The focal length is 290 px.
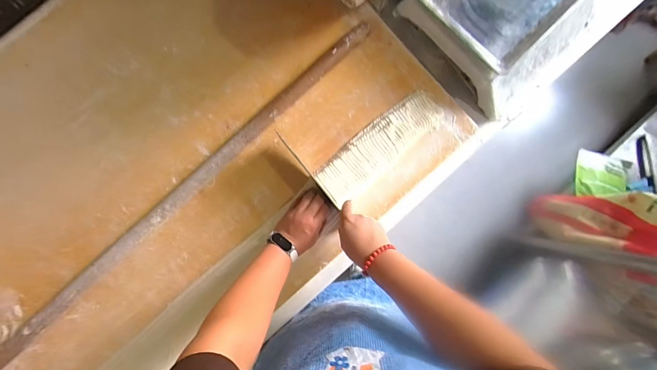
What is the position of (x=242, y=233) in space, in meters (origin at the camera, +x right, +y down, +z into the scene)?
(-0.177, 0.100, 0.593)

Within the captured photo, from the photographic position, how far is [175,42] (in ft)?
2.025

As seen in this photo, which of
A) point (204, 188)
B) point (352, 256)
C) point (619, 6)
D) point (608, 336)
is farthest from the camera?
point (608, 336)

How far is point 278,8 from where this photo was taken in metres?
0.627

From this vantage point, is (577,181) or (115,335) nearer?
(115,335)

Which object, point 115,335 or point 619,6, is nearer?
point 115,335

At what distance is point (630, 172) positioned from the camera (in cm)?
111.1

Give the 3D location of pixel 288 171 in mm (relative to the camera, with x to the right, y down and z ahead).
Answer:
(-85, -28, 602)

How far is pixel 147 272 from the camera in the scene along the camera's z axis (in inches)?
23.34

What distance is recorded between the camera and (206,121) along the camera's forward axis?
0.607 m

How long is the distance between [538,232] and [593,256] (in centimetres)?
25.4

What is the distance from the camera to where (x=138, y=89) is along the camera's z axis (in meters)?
0.605

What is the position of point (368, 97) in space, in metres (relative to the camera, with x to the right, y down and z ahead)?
(0.085, -0.187, 0.614)

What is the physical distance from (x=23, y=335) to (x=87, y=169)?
0.334 meters

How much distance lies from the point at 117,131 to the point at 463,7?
29.04 inches

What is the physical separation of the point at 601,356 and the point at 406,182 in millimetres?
747

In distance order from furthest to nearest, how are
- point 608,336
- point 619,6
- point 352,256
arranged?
point 608,336 > point 619,6 > point 352,256

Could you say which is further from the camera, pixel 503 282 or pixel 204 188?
pixel 503 282

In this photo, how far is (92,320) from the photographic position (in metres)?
0.584

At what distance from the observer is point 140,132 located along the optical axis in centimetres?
60.0

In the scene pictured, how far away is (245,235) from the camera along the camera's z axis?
593 millimetres

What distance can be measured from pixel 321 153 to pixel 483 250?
1.093 meters

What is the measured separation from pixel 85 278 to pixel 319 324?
0.478m
